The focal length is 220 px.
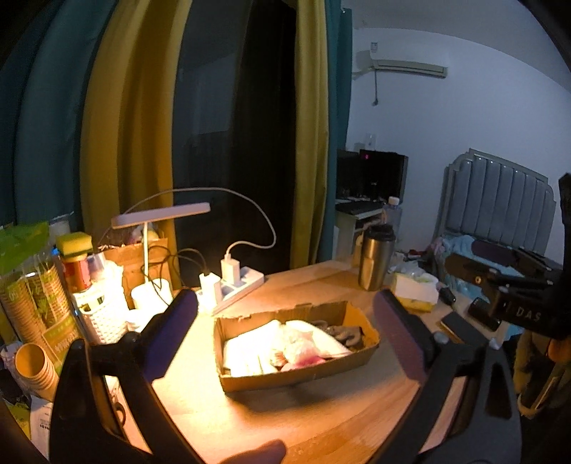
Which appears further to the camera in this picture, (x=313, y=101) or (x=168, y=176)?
(x=313, y=101)

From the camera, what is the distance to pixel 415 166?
5.842ft

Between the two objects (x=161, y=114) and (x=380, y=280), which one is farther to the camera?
(x=380, y=280)

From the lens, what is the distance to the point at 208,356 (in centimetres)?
33.0

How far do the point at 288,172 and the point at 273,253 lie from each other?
449mm

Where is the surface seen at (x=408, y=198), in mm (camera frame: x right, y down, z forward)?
(1241, -318, 1906)

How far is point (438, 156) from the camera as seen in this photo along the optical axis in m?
1.628

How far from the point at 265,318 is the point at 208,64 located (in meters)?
1.012

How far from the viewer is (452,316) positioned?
384mm

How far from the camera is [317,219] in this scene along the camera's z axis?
1.172 m

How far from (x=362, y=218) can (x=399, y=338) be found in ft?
4.372

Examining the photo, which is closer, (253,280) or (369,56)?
(253,280)

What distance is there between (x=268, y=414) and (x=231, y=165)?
0.960 meters

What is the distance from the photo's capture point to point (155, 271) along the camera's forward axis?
42.2 centimetres

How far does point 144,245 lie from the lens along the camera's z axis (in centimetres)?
36.2

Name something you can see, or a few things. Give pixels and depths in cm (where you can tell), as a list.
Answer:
- wooden table (286,421)
- desk lamp (161,216): 24.9 cm
- cardboard box (303,375): 27.3 cm

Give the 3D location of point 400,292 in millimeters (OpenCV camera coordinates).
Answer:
(281, 150, 453)

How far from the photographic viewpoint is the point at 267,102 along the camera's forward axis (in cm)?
102.9
